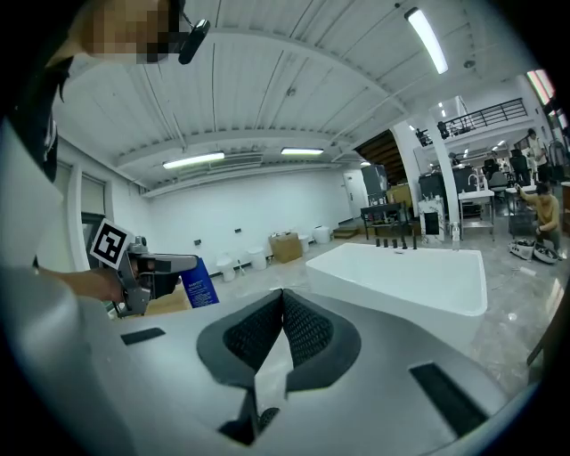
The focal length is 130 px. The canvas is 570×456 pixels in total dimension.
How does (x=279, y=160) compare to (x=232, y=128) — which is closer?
(x=232, y=128)

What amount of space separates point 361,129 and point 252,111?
281.8 centimetres

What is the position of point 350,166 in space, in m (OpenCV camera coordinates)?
(2.923, -2.657, 5.411)

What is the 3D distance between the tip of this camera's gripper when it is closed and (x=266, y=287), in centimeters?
240.7

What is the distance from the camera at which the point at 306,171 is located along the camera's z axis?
14.889 feet

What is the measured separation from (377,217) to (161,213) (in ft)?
19.555

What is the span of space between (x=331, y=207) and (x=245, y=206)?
10.216ft

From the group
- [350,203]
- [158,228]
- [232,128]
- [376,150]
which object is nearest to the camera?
[232,128]

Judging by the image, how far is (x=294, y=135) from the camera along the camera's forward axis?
8.304 feet

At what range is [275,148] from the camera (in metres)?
3.187

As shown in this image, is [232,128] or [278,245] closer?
[232,128]

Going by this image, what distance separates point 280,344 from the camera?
1.064 m

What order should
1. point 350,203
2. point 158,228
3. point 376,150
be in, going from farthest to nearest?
point 350,203 > point 376,150 > point 158,228

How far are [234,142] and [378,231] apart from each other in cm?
422.4

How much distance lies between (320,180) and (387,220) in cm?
272.1

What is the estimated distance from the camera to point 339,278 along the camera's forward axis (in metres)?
0.983

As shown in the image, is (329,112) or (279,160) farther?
(279,160)

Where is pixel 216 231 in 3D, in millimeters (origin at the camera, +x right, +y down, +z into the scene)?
(-1848, 128, 3439)

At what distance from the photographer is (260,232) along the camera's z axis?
12.749 feet

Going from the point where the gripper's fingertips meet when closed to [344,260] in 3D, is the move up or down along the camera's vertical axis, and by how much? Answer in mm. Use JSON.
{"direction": "down", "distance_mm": 348}

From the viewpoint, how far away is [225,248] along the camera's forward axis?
3.517 meters

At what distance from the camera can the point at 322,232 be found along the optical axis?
4.098 metres

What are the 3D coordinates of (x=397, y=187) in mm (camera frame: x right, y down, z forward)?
(2887, -999, 2805)

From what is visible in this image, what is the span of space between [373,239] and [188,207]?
16.420ft

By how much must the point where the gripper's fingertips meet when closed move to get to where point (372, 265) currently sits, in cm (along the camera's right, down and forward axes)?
(81.0, 30.9, 97.9)

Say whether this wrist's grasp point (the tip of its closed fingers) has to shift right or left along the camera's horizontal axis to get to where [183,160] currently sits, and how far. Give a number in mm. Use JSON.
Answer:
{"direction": "left", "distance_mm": 1828}

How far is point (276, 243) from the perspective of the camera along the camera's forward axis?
11.127 ft
